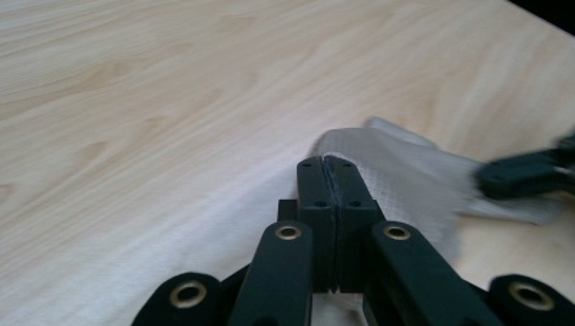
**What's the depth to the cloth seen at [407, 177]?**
about 19.5 centimeters

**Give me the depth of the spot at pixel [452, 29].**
about 32.2 centimeters

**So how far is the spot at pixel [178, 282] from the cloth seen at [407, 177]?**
about 16.6 centimeters

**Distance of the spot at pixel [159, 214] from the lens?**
about 17.2 centimeters

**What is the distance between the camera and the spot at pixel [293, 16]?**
about 29.8 centimeters

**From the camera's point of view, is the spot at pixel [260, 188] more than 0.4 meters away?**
nope

